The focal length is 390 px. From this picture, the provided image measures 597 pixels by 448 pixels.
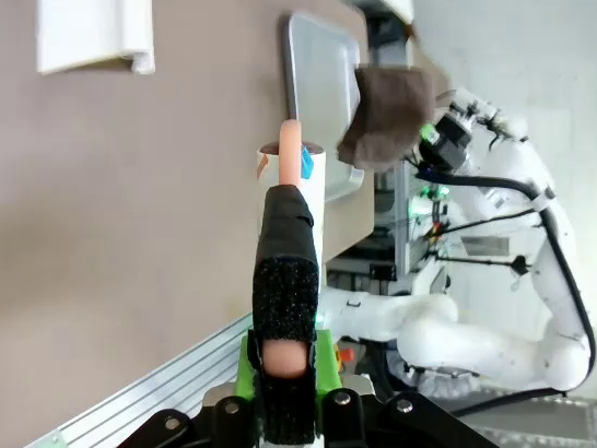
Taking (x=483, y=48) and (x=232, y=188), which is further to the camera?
(x=483, y=48)

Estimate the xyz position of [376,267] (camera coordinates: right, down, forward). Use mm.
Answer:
(456, 247, 2253)

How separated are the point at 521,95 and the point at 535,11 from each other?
3.071ft

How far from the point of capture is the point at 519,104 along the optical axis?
134.53 inches

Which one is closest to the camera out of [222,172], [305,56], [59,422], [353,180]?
[59,422]

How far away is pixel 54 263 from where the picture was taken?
0.330 metres

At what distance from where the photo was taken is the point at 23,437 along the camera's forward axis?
28.4 cm

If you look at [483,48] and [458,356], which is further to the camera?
[483,48]

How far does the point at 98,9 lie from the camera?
292 millimetres

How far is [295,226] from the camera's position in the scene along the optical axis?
12.6 centimetres

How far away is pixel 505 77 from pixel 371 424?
13.842 ft

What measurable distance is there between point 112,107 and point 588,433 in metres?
4.548

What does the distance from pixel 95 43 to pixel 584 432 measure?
181.27 inches

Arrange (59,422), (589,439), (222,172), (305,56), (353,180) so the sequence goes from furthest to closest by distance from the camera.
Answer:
1. (589,439)
2. (353,180)
3. (305,56)
4. (222,172)
5. (59,422)

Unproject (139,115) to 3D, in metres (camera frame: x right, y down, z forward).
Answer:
(-0.178, -0.126, 0.412)

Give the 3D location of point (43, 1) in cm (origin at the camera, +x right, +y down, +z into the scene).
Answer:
(-24.0, -22.1, 28.1)

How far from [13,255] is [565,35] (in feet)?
14.481

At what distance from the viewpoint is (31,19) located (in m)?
0.280

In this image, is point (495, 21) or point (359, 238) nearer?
point (359, 238)

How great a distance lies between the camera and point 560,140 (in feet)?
10.708

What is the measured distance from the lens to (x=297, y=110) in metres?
0.712

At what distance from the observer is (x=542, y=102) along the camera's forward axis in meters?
3.285

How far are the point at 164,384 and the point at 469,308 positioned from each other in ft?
13.198
